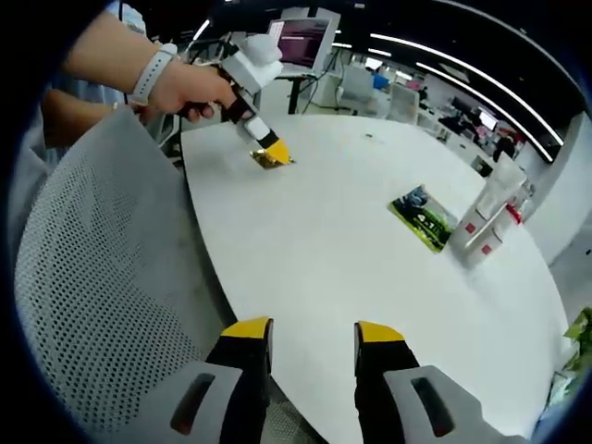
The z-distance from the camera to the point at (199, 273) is 7.2 inches.
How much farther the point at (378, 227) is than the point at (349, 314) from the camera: 3.4 inches.
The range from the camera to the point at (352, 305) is 7.3 inches.
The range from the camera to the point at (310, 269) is 8.1 inches.
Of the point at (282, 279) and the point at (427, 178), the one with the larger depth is the point at (427, 178).
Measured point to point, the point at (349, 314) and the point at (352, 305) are 0.4 inches apart.
